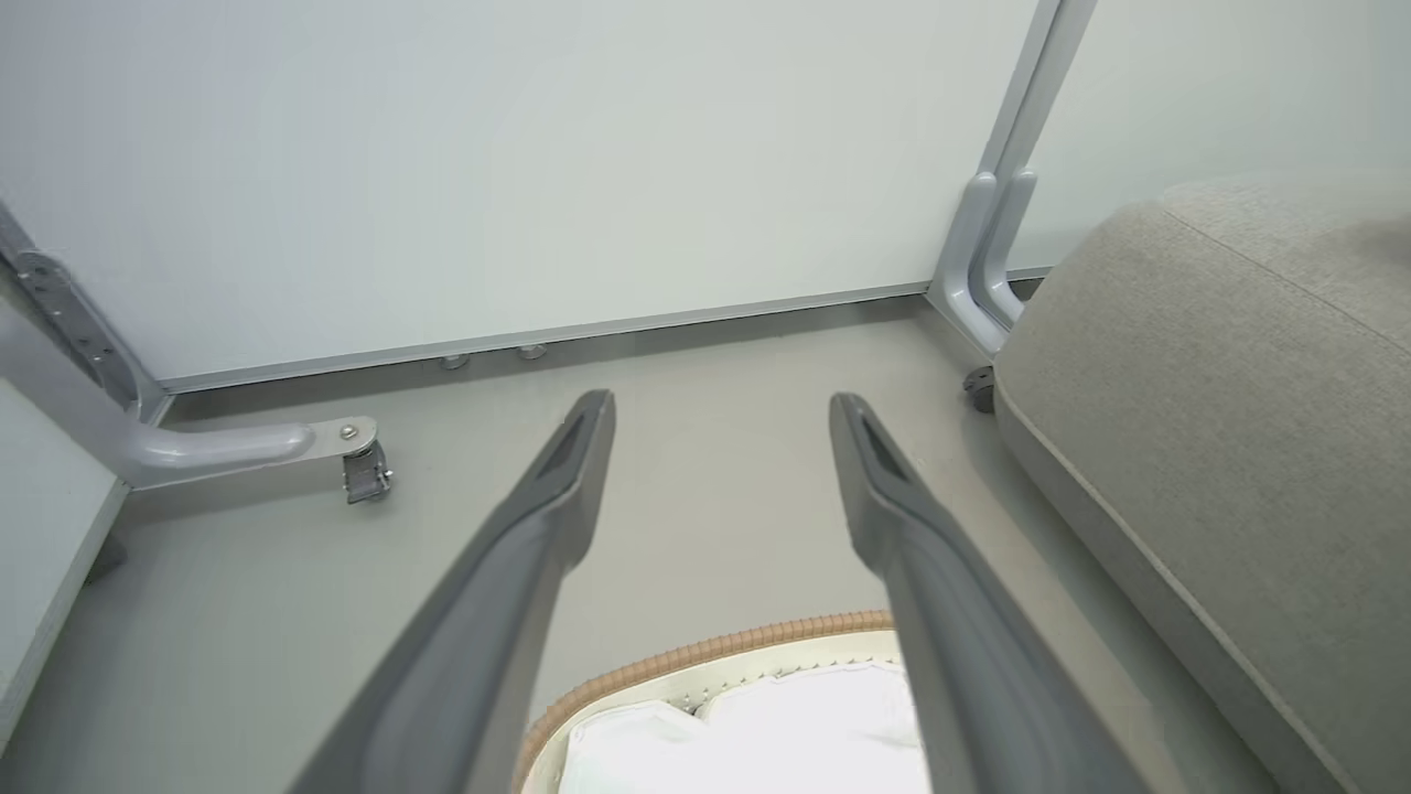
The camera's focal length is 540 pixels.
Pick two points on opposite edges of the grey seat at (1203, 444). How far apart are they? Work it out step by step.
Real size ~ 40.3 cm
Edges: (1203, 184), (1203, 687)
Size in pixels = 687 - 184 = 503 px
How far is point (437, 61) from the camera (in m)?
0.430
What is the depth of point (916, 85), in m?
0.565
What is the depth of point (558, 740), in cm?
29.0
